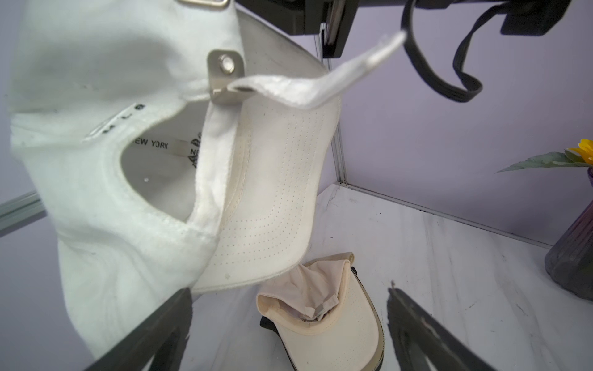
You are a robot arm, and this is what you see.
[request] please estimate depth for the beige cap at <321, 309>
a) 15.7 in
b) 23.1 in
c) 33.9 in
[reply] a
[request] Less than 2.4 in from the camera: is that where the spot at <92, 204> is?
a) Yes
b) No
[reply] b
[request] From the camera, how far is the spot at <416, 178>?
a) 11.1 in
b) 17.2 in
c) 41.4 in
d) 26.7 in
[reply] d
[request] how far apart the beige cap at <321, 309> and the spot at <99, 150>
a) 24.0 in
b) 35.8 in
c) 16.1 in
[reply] c
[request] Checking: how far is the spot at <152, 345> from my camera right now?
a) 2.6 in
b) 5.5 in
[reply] a
